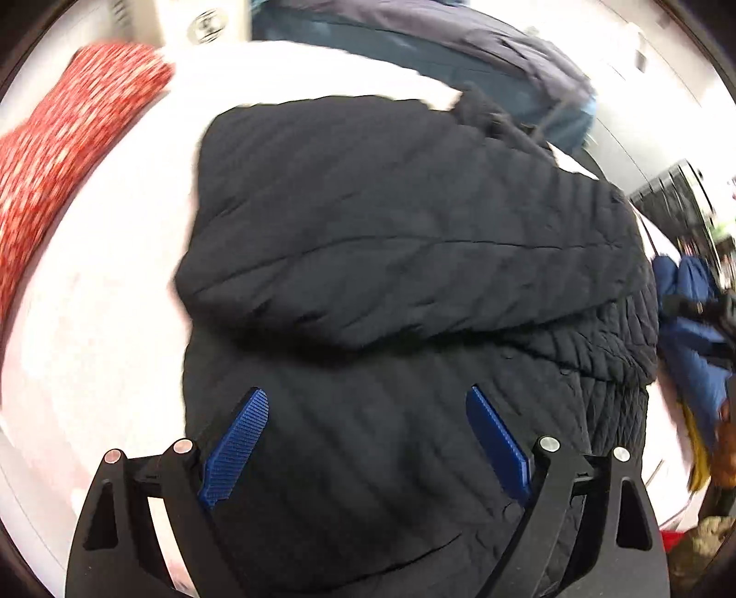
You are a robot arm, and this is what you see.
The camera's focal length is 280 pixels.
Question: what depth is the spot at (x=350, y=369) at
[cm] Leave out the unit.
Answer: 17

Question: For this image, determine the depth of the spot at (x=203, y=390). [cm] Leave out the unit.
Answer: 15

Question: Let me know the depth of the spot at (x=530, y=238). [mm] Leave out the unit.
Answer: 162

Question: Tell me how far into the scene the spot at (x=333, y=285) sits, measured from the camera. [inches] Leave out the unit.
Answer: 6

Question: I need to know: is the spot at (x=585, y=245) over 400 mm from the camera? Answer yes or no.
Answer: No.

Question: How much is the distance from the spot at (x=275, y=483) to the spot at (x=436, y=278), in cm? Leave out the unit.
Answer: 15

